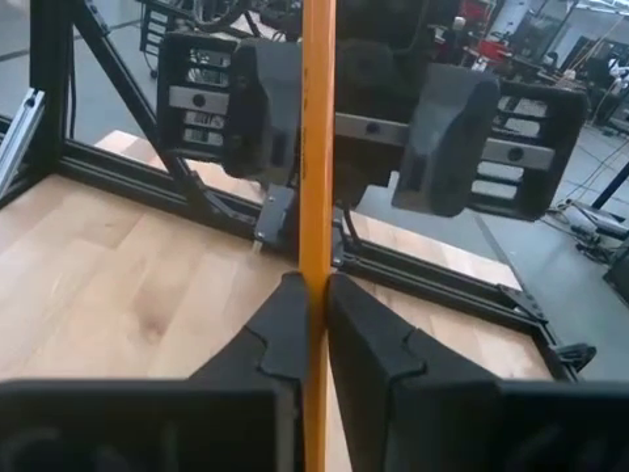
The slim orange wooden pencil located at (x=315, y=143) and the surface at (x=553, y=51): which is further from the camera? The surface at (x=553, y=51)
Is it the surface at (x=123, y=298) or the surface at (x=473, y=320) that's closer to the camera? The surface at (x=123, y=298)
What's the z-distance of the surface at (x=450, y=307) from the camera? 627 mm
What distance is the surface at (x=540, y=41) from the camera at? 4491 mm
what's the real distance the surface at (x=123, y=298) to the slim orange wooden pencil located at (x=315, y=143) 382 mm
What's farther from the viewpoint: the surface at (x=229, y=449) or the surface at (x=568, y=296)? The surface at (x=568, y=296)
